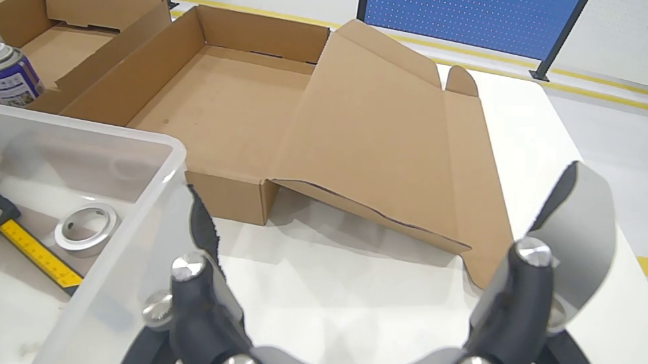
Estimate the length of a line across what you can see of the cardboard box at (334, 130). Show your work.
Real size: about 48.0 cm
Edge pixels: (109, 71), (497, 174)
Apparent size = sqrt((497 - 109)^2 + (174 - 71)^2) = 401 px
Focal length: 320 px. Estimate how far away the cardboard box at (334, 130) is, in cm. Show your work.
Depth = focal length * real size / apparent size = 320 * 48.0 / 401 = 38.3 cm
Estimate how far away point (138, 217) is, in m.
0.199
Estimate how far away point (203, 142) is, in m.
0.374
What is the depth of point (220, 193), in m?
0.288
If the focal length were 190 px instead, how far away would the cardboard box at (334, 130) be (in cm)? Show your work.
Depth = focal length * real size / apparent size = 190 * 48.0 / 401 = 22.7 cm
